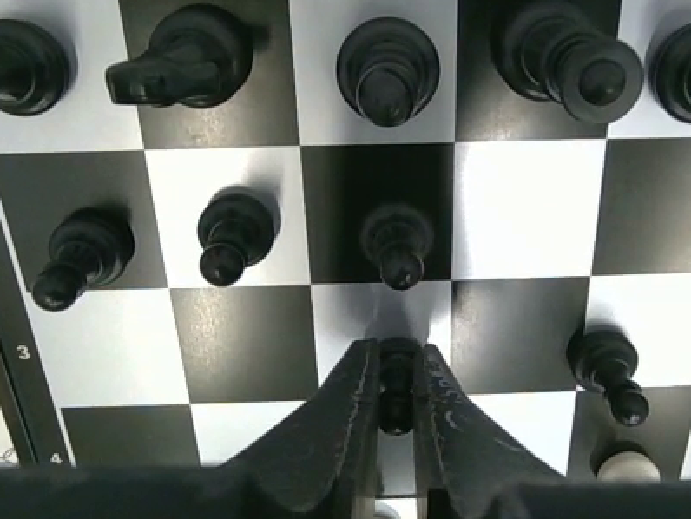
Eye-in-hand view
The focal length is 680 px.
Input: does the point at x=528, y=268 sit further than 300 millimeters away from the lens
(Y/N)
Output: N.
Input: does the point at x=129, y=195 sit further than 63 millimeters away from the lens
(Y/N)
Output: Y.
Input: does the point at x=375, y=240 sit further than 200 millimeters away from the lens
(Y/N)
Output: N.
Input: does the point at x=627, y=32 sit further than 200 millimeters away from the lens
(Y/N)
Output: N.
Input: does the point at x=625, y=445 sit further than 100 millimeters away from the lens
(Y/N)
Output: Y.
